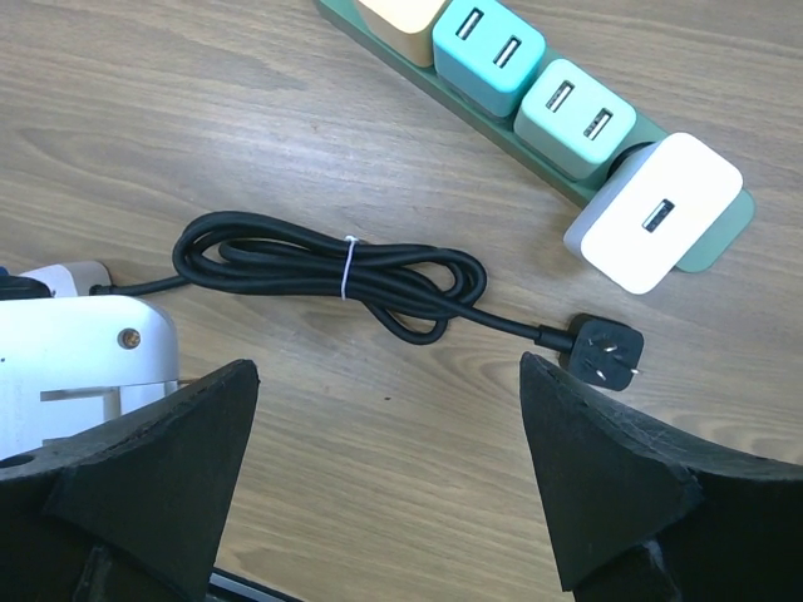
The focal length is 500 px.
Which way should I push the green plastic power strip to get it closer to the black plug located at 604,358: left or right, from the camera's view?
Right
A list of the two items meant to run from left to right was accidentally written right to left. Which item heads that mistaken list, the black plug located at 604,358 or the green plastic power strip?
The black plug
Hand placement for shoving the white plug located at 670,191 away from the gripper: left or right side of it, from the camera's view?
Left
Want the white plug located at 670,191 farther from the image centre? Push it from which side, left or right?
Left
